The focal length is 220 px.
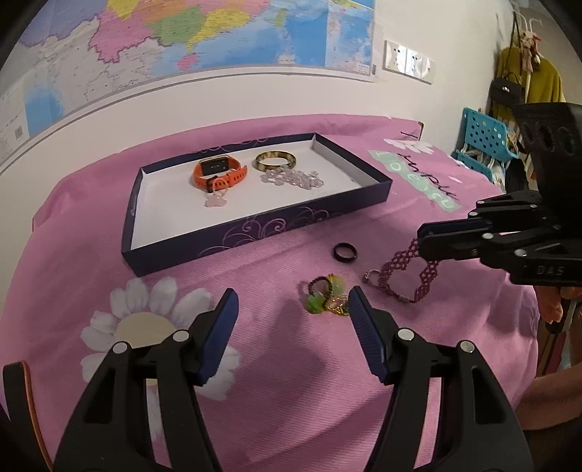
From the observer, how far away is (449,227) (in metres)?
0.127

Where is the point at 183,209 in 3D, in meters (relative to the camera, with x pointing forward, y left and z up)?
(0.238, 0.127, 0.029)

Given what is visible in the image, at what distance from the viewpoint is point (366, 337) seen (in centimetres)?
8.5

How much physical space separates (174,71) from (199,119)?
111mm

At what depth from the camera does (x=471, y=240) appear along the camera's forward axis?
0.351ft

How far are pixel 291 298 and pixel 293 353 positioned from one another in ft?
0.144

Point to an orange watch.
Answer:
[218,171]

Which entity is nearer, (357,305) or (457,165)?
(357,305)

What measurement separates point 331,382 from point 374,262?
0.375ft

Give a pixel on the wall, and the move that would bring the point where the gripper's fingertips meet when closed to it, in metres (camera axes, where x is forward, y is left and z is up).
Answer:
(254, 97), offset (0.235, 0.072, 0.298)

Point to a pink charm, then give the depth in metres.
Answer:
[215, 200], 0.244 metres

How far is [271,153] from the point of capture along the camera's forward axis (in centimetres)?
34.2

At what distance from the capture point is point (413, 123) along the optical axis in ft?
1.853

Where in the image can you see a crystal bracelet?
[291, 179]

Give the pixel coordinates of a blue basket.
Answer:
(484, 142)

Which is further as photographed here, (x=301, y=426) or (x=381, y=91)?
(x=381, y=91)

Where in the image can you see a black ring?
(345, 251)

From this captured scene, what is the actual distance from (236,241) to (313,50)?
41.7 cm

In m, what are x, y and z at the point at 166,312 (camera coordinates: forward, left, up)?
(0.146, 0.098, -0.060)

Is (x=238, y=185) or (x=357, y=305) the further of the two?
(x=238, y=185)

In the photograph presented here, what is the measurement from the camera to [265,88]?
0.362 meters

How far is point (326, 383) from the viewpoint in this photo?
117mm

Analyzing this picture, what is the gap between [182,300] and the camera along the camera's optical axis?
156mm
